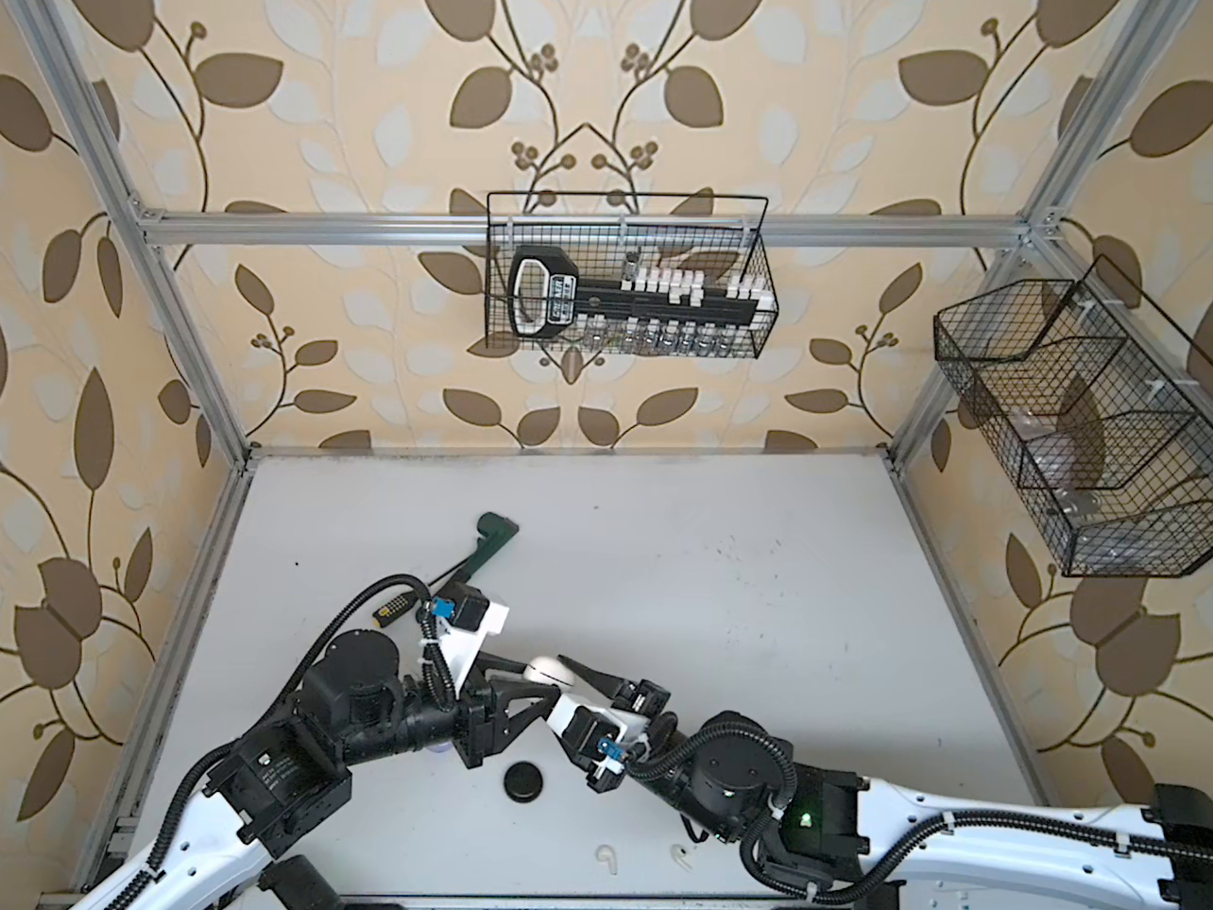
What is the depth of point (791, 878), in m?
0.526
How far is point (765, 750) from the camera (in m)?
0.448
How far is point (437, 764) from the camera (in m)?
0.883
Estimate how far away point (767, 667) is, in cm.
96.6
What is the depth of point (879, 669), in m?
0.960
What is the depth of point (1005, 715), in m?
0.967
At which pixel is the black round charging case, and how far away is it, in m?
(530, 788), 0.852 m
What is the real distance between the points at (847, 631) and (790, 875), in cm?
54.8
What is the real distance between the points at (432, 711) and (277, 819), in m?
0.143
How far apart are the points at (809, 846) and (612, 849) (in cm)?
33.8
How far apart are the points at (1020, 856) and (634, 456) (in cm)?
84.2
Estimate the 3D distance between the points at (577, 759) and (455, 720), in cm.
10.9
